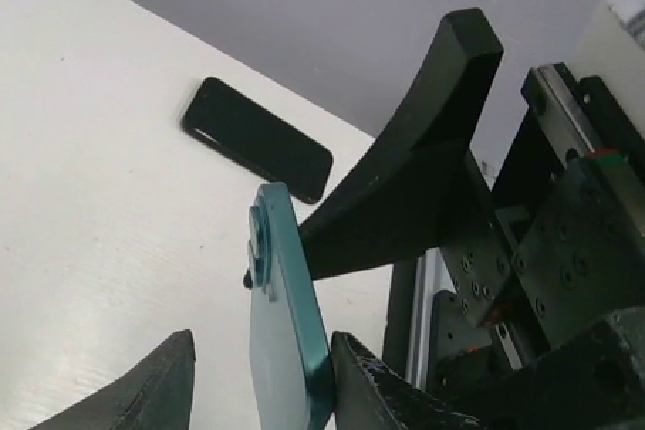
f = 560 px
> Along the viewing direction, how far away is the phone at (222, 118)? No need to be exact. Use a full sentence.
Seen from the camera, the phone at (222, 118) lies at a depth of 507mm.
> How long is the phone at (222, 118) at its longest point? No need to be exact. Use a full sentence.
The object referred to as the phone at (222, 118) is roughly 146mm long.
